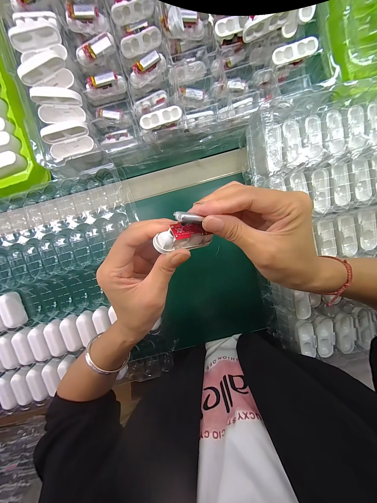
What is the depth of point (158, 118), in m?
0.27
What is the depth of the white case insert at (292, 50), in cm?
26.0
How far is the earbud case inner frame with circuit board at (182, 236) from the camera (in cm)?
16.4
